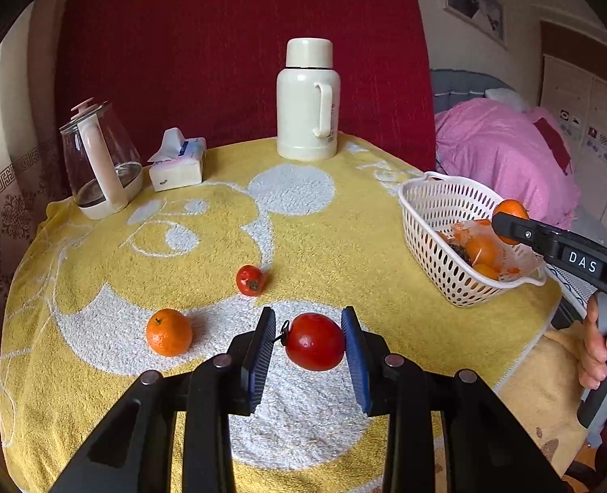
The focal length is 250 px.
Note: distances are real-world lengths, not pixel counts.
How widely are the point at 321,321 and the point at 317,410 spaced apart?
0.090 m

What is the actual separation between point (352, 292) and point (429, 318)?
79 mm

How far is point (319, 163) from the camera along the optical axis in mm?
440

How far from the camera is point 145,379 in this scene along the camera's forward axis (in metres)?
0.061

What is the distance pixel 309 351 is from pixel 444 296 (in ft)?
0.603

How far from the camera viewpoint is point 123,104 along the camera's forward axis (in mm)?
624

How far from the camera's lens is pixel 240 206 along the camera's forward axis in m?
0.325

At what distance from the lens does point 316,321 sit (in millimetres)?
107

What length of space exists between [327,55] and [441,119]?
1234 mm

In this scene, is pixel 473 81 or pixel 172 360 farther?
pixel 473 81

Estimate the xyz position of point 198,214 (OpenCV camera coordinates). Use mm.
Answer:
(-140, -43, 309)

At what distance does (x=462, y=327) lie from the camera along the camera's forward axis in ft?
0.627

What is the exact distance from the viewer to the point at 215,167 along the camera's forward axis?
0.436 m

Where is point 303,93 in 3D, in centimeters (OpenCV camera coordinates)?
(-0.1, -26.6, 37.3)

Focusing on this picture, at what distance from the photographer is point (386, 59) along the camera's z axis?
2.792 feet

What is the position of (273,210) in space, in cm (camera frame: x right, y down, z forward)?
(-4.0, -4.8, 32.7)

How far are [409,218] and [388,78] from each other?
3.411 feet

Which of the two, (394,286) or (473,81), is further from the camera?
(473,81)

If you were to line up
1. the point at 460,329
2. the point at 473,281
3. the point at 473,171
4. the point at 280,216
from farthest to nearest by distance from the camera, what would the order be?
1. the point at 473,171
2. the point at 280,216
3. the point at 460,329
4. the point at 473,281

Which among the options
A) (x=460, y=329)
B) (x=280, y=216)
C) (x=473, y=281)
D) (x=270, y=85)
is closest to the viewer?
(x=473, y=281)

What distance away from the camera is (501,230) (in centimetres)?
15.1

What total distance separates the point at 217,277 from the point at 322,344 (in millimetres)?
170

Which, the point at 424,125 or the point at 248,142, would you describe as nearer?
the point at 248,142
